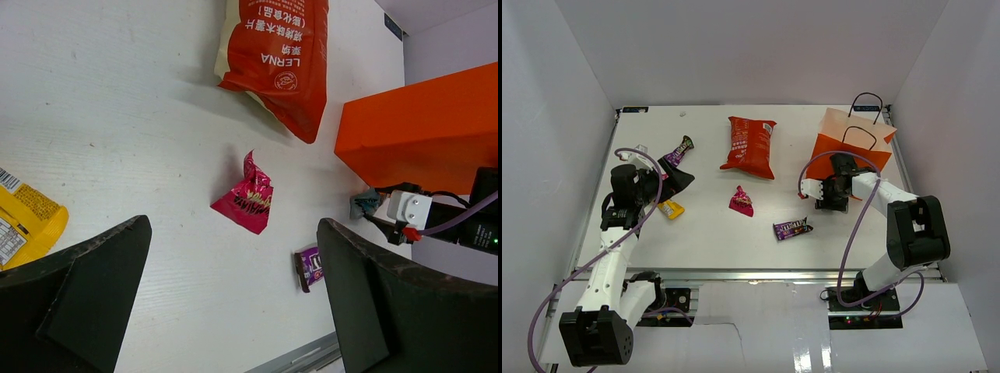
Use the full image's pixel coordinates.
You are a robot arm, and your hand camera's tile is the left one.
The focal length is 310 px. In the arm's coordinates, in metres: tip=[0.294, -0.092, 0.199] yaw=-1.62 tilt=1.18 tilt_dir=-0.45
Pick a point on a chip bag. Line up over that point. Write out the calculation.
Chip bag: pixel (276, 59)
Spot straight below the gripper: (103, 226)
Error right in the image ≈ 0.150 m
Error up in the image ≈ 0.190 m
Image right, in the arm's axes = (cos(yaw), sin(yaw)) = (cos(-1.62), sin(-1.62)) = (-0.049, -0.999)
Image up, in the arm's axes = (-sin(yaw), cos(yaw)) = (0.999, -0.049)
Move = error right × image right + error up × image up = 0.150 × (-0.049, -0.999) + 0.190 × (0.999, -0.049) = (0.182, -0.159) m
New position = tip + move = (0.294, -0.092) + (0.182, -0.159) = (0.476, -0.251) m
Length of the move = √(0.182² + (-0.159)²) = 0.242 m
Lined up to begin with (within 0.02 m)? 0.242 ≥ 0.02, so no
